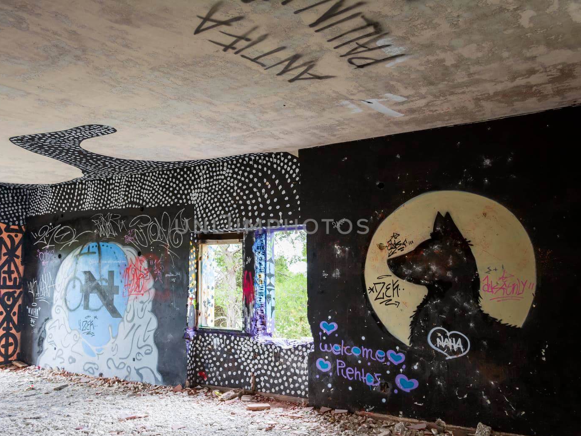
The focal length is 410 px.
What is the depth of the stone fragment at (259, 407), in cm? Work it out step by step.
Edges: (246, 407), (270, 406)
True span ~ 28.6 cm
Span in pixels = sqrt((270 - 246)**2 + (407 - 406)**2) = 24 px
Depth = focal length * true span / span in pixels = 410 * 28.6 / 24 = 488.6 cm
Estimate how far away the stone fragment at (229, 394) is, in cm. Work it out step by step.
Edges: (218, 398), (244, 391)
True span ~ 32.9 cm
Span in pixels = sqrt((244 - 218)**2 + (398 - 391)**2) = 27 px
Depth = focal length * true span / span in pixels = 410 * 32.9 / 27 = 499.6 cm
